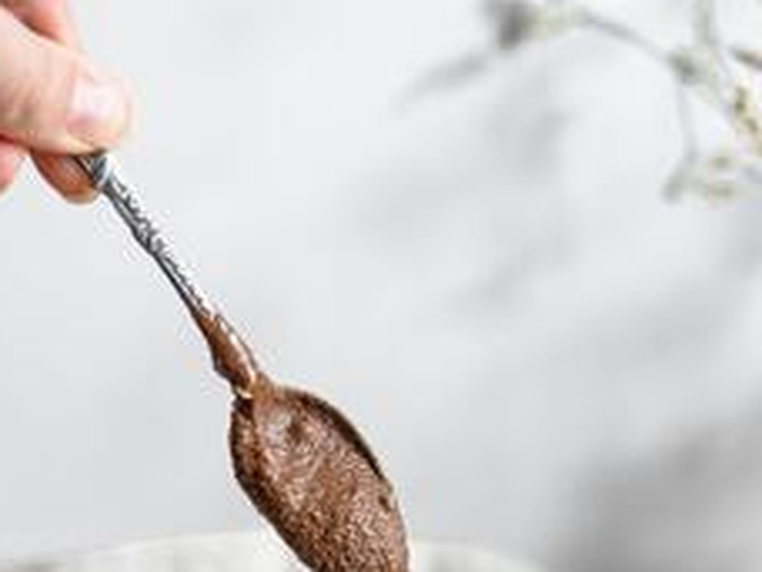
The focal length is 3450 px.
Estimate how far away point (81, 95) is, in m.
0.673
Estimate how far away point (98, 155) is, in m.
0.684
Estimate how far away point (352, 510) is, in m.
0.684
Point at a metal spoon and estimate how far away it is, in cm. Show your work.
Position in the image: (175, 272)
Edges: (91, 155), (252, 386)
Size in the image = sqrt((252 - 91)^2 + (386 - 155)^2) = 282 px
Actual size ≈ 5.5 cm
Distance from the camera = focal length * actual size / size in the image = 3450 * 5.5 / 282 = 67.3 cm
